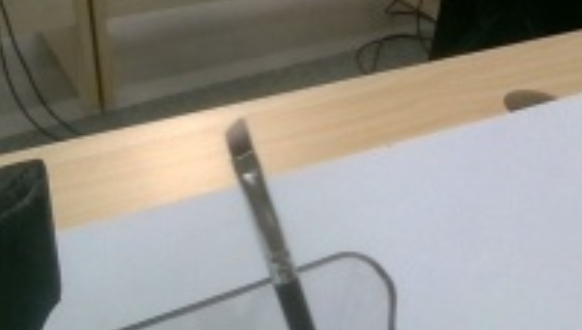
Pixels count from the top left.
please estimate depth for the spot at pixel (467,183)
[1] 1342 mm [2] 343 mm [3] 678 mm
2
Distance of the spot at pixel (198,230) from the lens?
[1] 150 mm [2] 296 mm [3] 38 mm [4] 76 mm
2
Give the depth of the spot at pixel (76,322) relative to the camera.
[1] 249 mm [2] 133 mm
1
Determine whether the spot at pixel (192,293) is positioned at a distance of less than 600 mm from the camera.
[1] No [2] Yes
2
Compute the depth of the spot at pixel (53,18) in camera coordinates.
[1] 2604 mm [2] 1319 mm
2
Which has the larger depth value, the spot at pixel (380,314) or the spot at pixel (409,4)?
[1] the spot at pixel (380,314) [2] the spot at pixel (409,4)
2
